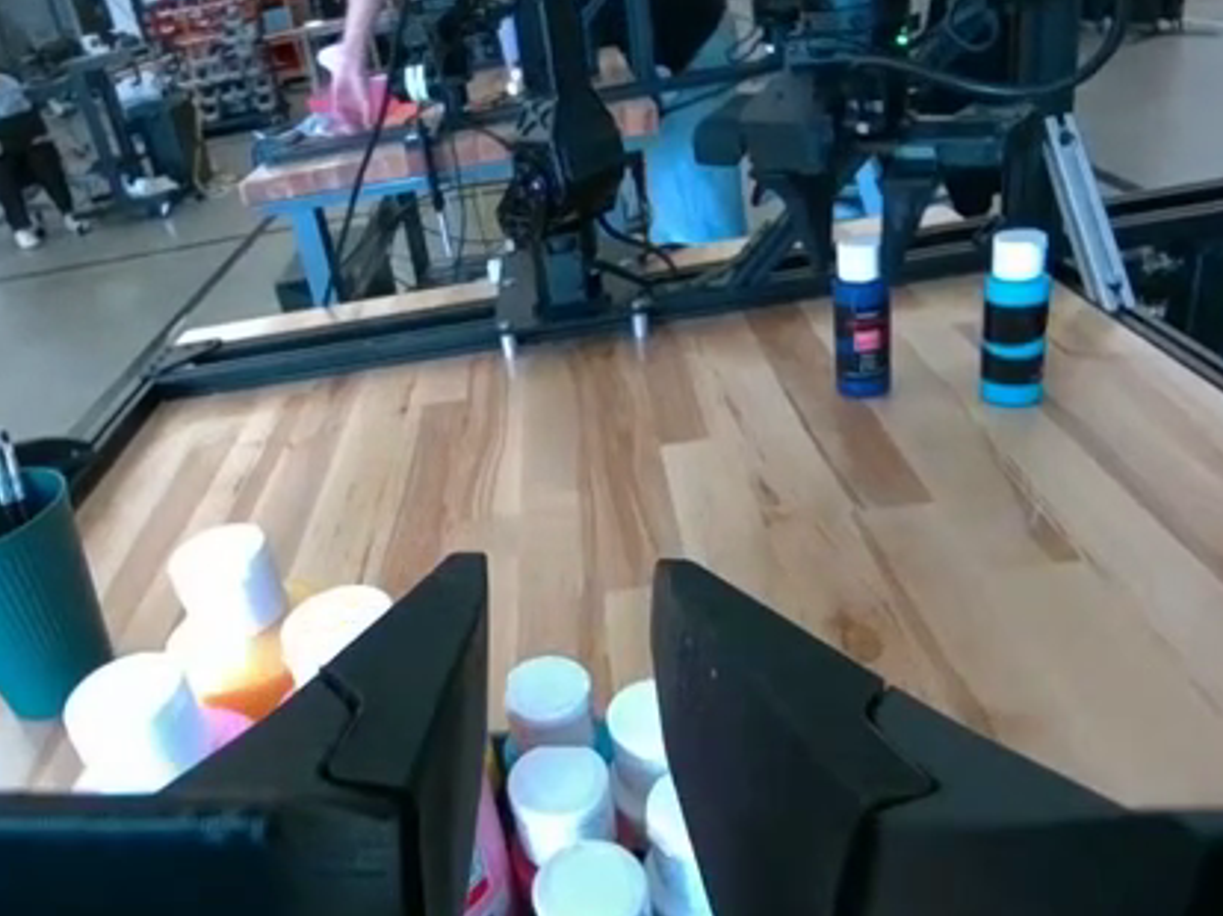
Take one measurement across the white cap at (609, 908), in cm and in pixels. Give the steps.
Actual size ≈ 2.6 cm
Endpoints: (536, 908), (651, 908)
Size in the image = 651 − 536 = 115 px
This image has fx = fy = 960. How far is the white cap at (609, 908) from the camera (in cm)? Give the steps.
Depth = focal length × actual size ÷ size in the image = 960 × 2.6 ÷ 115 = 21.7 cm
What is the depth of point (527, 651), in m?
0.454
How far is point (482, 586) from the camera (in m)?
0.097
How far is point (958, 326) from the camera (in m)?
0.670
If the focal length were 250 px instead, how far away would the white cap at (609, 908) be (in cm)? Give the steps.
Depth = focal length × actual size ÷ size in the image = 250 × 2.6 ÷ 115 = 5.7 cm
